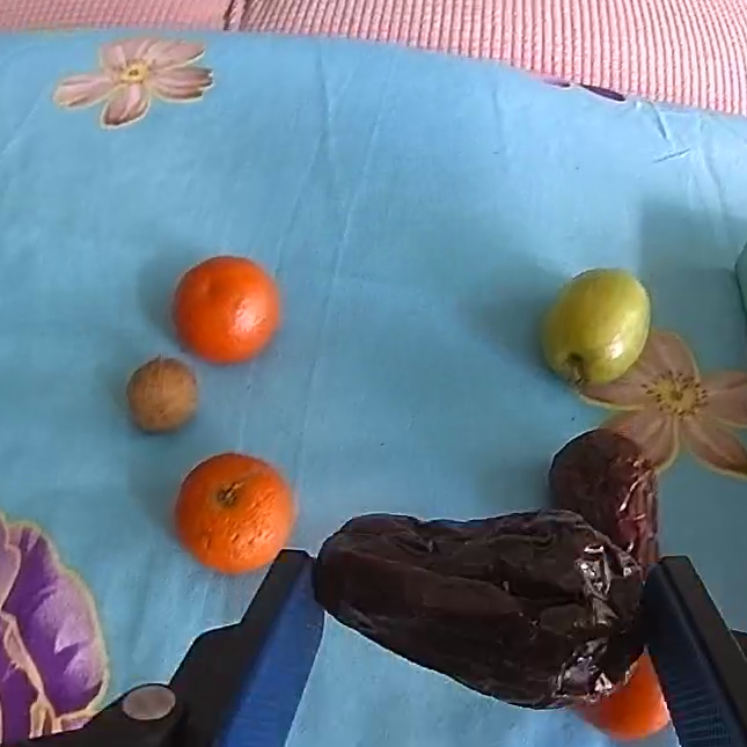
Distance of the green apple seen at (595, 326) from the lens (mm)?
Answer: Around 253 mm.
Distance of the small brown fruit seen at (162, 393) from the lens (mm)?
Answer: Around 218 mm.
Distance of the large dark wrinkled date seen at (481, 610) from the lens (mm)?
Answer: Around 102 mm.
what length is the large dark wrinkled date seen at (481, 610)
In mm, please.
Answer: Around 52 mm.
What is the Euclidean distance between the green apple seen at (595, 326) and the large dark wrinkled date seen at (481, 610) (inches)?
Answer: Around 6.5 in.
